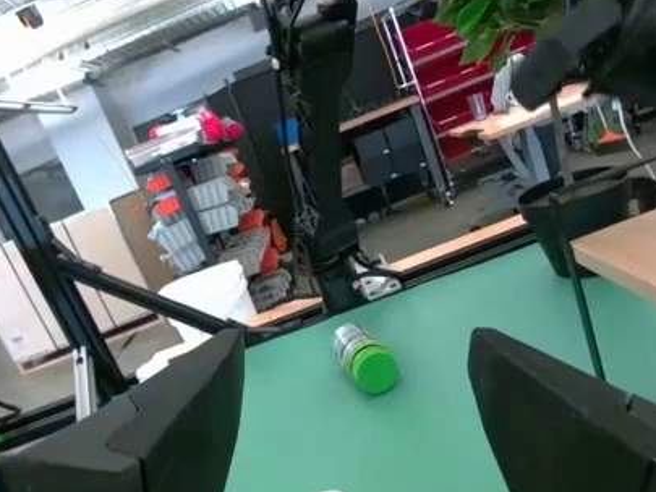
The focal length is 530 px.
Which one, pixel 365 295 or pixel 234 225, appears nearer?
pixel 365 295

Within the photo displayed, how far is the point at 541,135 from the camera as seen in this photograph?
8.777 ft

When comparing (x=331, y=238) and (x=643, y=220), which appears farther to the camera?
(x=331, y=238)

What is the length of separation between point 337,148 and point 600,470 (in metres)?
0.584

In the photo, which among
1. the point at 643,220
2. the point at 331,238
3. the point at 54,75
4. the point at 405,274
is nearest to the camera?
the point at 643,220

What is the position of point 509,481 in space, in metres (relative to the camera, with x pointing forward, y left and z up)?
(0.090, -0.031, -0.041)

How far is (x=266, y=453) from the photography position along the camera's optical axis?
1.610 ft

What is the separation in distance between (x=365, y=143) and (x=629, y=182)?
3.414 meters

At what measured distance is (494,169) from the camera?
12.087 feet

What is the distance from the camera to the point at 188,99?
4.627 meters

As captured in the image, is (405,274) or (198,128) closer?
(405,274)

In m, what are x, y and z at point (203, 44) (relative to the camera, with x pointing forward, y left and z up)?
(4.585, 1.103, 1.773)

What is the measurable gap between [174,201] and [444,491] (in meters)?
2.434

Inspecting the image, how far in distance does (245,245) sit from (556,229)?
8.016 ft

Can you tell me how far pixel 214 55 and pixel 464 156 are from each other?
2.359 metres

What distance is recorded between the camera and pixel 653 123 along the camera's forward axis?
11.920 ft

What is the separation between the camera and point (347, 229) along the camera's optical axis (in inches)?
28.07

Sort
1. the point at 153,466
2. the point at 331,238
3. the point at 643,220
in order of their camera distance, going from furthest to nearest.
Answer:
the point at 331,238
the point at 643,220
the point at 153,466

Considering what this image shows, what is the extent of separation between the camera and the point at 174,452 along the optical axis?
65mm

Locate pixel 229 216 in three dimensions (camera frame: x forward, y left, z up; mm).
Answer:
(2723, 520, 156)

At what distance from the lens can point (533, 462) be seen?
0.082 meters

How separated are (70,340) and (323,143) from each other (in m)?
0.442

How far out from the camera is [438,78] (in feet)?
12.954
